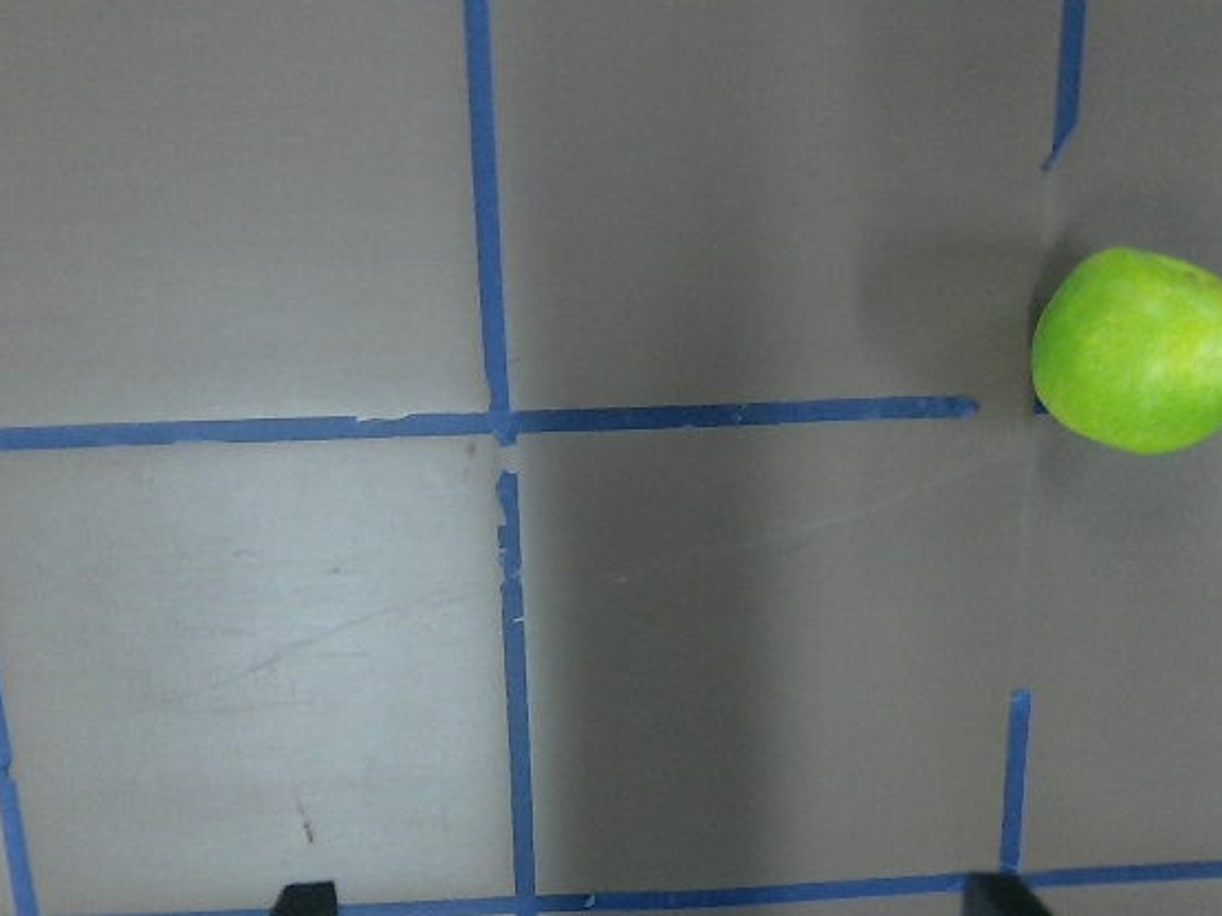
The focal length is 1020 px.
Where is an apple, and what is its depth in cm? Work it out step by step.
Pixel: (1148, 346)
Edge pixels: (1105, 443), (1190, 264)
Size in pixels = √((1190 - 1105)² + (443 - 264)²) = 198 px
Real size ≈ 7.3 cm
Distance from the camera = focal length · real size / size in pixels = 1020 · 7.3 / 198 = 37.6 cm
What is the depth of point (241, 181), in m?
0.415
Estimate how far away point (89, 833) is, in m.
0.480
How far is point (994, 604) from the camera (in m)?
0.471
